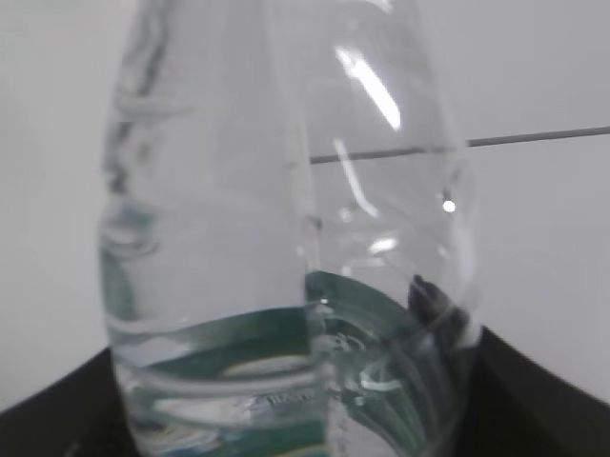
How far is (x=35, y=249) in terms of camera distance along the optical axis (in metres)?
0.251

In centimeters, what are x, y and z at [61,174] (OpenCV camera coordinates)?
(-14.7, -2.2, 28.3)

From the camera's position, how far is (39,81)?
0.268 meters

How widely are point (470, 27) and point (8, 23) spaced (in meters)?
0.267

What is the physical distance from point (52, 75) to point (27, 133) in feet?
0.150

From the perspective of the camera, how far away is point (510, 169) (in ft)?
0.976

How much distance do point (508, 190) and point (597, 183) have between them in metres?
0.051

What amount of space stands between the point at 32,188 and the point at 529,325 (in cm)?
29.8

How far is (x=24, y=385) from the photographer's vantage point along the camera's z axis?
0.229 metres

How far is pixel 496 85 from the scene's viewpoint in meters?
0.298

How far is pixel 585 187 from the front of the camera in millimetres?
289

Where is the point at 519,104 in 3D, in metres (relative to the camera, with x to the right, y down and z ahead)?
(0.134, -0.068, 0.297)

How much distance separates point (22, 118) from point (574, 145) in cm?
32.1

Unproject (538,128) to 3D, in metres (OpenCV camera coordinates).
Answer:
(0.146, -0.053, 0.297)

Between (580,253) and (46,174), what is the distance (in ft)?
1.050

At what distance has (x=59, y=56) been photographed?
286 mm

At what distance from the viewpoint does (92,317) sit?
301 millimetres

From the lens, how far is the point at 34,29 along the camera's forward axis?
0.269m
